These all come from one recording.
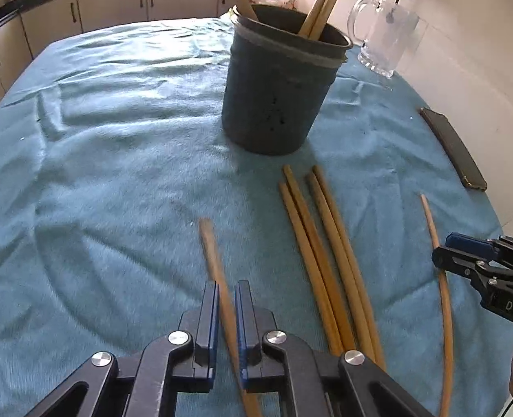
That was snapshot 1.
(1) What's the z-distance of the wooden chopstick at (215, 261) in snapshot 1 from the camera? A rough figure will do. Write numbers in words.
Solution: fourteen centimetres
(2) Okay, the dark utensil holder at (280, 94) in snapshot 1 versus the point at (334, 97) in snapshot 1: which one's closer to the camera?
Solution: the dark utensil holder at (280, 94) in snapshot 1
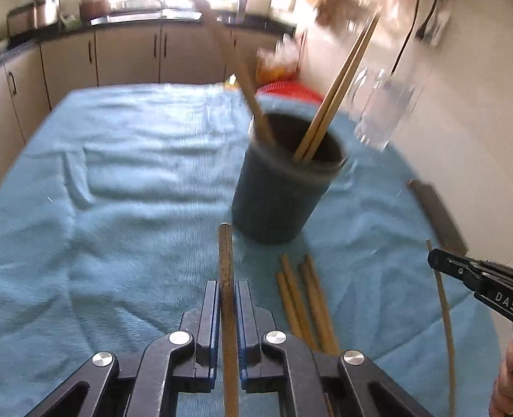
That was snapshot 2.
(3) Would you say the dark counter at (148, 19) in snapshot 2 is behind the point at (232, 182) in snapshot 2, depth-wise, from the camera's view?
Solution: yes
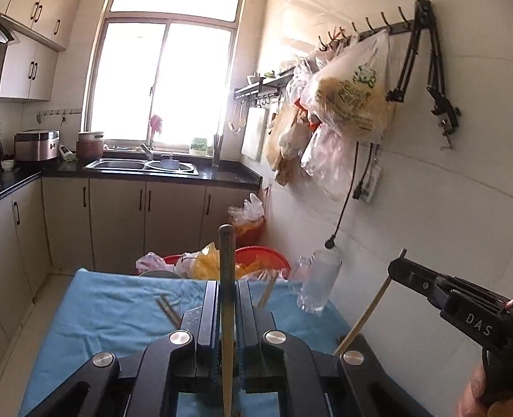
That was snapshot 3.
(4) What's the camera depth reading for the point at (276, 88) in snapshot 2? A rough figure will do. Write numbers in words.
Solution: eighty-nine centimetres
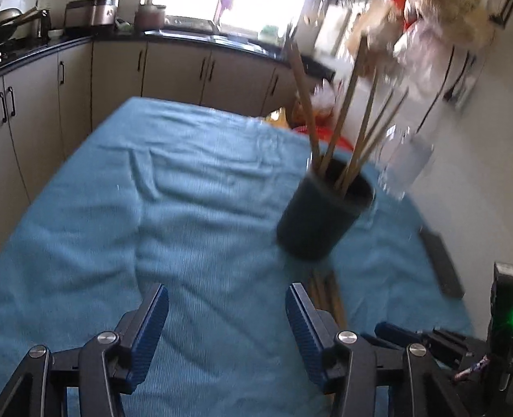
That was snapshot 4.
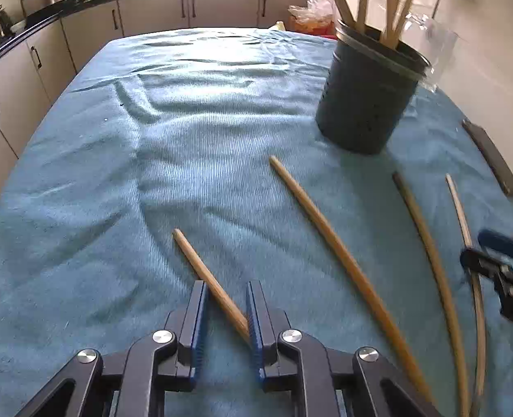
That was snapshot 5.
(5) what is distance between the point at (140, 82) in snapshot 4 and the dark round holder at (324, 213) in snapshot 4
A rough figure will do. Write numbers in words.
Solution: one hundred forty-five centimetres
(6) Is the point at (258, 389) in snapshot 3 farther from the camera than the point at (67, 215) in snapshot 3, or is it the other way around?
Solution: the point at (67, 215) in snapshot 3
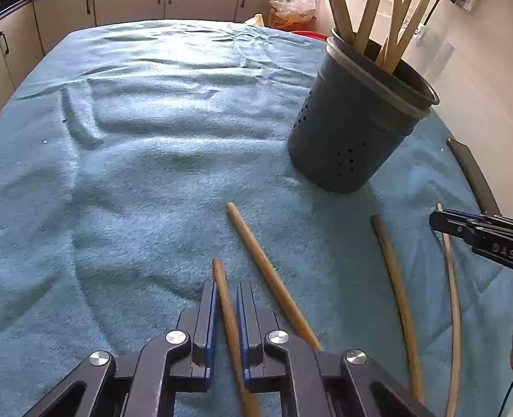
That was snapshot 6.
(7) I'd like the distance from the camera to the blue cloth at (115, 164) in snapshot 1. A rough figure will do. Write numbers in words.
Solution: sixteen centimetres
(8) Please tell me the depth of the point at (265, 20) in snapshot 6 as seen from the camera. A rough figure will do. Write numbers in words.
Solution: one hundred six centimetres
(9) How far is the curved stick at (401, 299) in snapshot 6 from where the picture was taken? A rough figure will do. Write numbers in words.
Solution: fifteen centimetres
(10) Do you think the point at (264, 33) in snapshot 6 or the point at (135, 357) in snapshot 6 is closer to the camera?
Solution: the point at (135, 357) in snapshot 6
